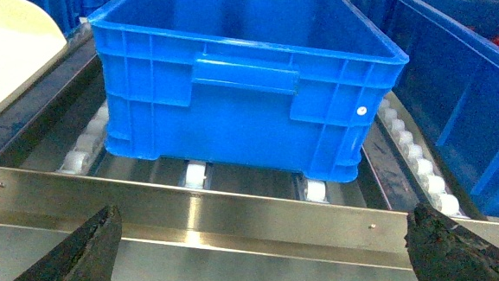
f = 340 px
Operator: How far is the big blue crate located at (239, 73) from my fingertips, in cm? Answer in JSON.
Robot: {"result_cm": 24.3}
